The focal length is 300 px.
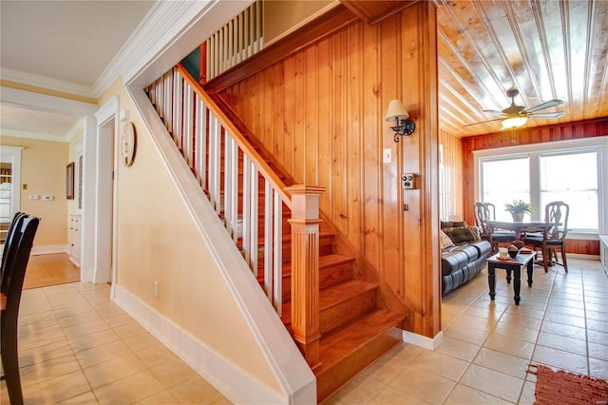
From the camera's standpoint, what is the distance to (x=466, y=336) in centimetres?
241

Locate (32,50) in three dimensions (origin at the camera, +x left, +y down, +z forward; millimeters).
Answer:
(2749, -1536, 3002)

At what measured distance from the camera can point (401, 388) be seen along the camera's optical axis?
5.67 ft

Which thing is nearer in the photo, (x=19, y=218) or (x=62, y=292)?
(x=19, y=218)

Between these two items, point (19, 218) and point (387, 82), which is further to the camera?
point (387, 82)

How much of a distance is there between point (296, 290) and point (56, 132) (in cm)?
732

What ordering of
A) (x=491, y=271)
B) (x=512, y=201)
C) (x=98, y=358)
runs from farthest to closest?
(x=512, y=201) → (x=491, y=271) → (x=98, y=358)

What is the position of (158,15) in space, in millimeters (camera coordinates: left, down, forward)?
(1160, -1484, 2355)

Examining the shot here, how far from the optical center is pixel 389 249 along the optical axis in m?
2.40

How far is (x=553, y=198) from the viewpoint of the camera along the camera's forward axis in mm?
6320

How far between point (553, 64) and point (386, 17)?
258cm

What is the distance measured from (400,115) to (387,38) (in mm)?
749

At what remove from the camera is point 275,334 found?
62.6 inches

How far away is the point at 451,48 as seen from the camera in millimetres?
3254

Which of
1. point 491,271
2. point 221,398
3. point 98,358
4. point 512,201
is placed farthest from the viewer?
point 512,201

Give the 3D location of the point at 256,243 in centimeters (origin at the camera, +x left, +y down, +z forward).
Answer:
(30, 26, 188)

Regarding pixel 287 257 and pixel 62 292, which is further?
pixel 62 292

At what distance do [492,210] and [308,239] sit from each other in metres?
6.89

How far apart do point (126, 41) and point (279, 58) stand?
1.52 meters

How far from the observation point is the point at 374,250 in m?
2.51

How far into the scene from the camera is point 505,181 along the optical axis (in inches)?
273

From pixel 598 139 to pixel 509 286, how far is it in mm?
4253

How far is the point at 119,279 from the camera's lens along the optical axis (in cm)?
326
